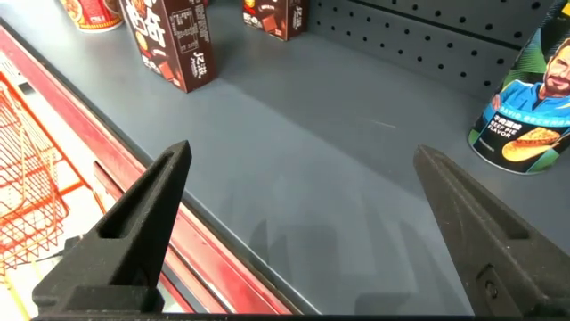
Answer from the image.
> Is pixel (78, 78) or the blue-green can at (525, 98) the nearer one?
blue-green can at (525, 98)
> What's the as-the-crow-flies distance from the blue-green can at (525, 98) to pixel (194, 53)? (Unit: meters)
0.314
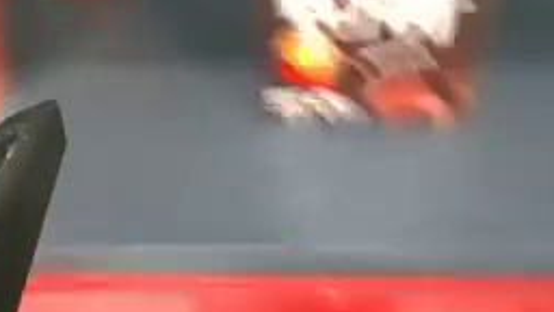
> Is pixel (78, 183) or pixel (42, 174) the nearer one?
pixel (42, 174)
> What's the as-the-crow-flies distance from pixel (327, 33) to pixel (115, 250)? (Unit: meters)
0.117
